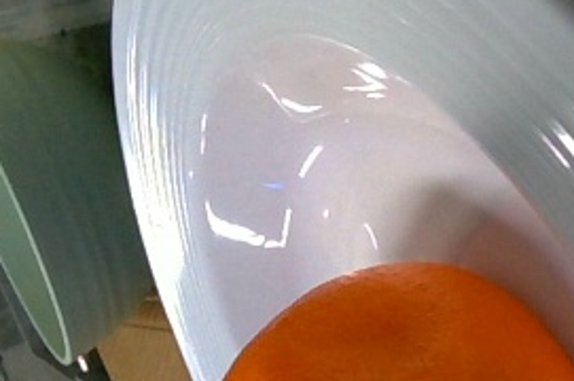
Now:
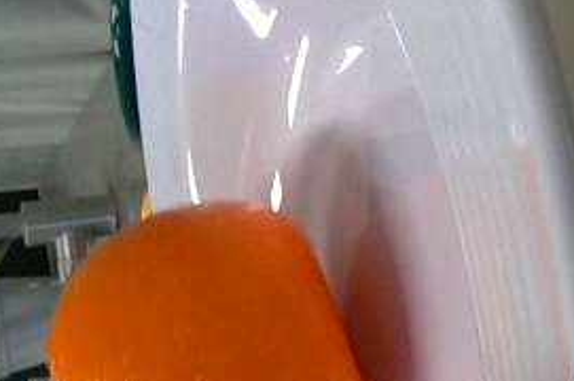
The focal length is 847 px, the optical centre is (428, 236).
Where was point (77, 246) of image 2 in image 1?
out of view
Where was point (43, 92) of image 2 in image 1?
out of view
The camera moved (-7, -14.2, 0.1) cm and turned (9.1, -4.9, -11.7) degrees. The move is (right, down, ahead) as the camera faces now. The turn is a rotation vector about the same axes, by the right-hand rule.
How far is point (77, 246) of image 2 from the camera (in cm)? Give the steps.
Same point in image 1: out of view, so can't triangulate
Depth by eye ≈ 87.8 cm
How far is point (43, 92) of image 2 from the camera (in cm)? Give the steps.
Same point in image 1: out of view, so can't triangulate
Depth by eye ≈ 93.9 cm
